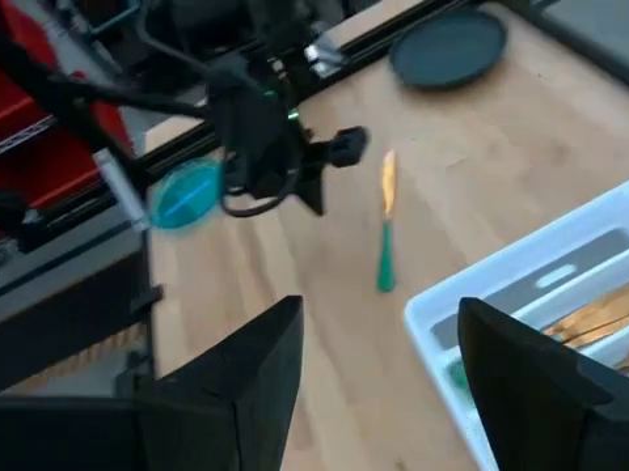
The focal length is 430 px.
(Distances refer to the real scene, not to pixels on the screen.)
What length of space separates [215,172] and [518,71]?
52.1cm

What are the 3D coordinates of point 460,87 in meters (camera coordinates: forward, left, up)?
(0.654, -0.230, 0.234)

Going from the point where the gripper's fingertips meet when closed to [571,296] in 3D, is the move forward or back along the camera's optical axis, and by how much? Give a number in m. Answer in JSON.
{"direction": "forward", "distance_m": 0.286}

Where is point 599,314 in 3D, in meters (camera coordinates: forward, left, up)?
(0.389, -0.274, -0.076)

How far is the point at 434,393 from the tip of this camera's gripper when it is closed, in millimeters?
360

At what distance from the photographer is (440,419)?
1.336 feet

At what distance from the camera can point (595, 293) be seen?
0.40 meters

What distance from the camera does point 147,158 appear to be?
0.85 metres

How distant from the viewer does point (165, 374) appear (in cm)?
57.0

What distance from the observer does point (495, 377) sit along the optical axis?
0.271 ft

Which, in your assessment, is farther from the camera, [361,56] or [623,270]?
[361,56]

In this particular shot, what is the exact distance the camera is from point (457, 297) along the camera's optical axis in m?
0.44

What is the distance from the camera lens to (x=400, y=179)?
1.958ft

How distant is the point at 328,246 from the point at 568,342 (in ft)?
1.01

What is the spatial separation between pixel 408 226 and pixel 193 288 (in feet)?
1.07

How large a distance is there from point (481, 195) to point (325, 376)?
0.29 meters

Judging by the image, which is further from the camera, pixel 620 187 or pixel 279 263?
pixel 279 263

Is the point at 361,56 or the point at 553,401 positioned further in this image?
the point at 361,56

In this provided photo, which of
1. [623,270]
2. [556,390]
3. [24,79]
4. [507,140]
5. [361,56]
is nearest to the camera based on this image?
[556,390]

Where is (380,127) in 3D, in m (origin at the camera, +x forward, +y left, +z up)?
(0.672, -0.106, 0.172)

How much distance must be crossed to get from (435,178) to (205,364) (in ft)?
1.79

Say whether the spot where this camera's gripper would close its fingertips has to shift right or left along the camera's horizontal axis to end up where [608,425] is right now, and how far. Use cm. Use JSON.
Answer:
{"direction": "right", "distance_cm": 2.0}

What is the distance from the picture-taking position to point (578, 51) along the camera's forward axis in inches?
23.23

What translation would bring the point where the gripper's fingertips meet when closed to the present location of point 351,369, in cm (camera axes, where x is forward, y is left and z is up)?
(36.5, -2.4, -13.1)

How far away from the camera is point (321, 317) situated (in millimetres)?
525

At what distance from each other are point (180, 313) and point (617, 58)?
0.70 m

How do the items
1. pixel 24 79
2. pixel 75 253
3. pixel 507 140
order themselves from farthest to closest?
pixel 75 253 > pixel 24 79 > pixel 507 140
